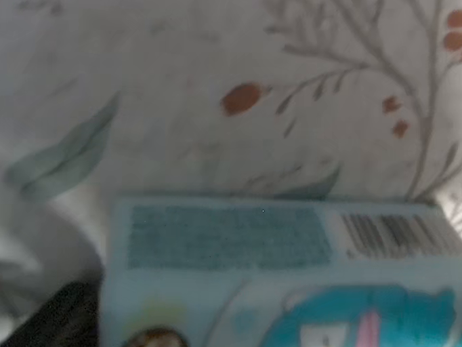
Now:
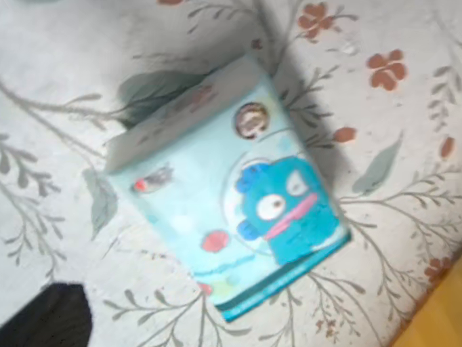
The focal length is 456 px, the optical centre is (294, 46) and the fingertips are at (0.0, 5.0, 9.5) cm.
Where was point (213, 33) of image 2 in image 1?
[322, 118]
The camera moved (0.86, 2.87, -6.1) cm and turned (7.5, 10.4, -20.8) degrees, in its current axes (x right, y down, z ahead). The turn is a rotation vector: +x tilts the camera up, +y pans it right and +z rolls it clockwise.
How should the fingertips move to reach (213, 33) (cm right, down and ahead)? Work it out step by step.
Match in image 1: (322, 118)
Lens distortion: small
With the camera's turn undone = (322, 118) rotated by (-7.5, -10.4, 20.8) degrees = (200, 171)
Shift in y = 171 − 33 = 138 px
Pixels from centre = 171 − 46 = 125 px
Depth = (focal length × move down − pixels from centre × move ahead) ÷ shift = (456 × 2.87 − 125 × (-6.1)) ÷ 138 = (1308.72 − (-762.5)) ÷ 138 = 2071.22 ÷ 138 = 15.0 cm
Right of the camera = (x − centre x) × depth ÷ focal length = (213 − 294) × 15.0 ÷ 456 = -2.7 cm
Down from the camera = (y − centre y) × depth ÷ focal length = (33 − 46) × 15.0 ÷ 456 = -0.4 cm
From the fingertips = (right, down, depth) − fingertips = (-2.7, -0.4, 15.0) − (0.0, 5.0, 9.5) = (-2.7, -5.4, 5.5) cm
Between the fingers? no
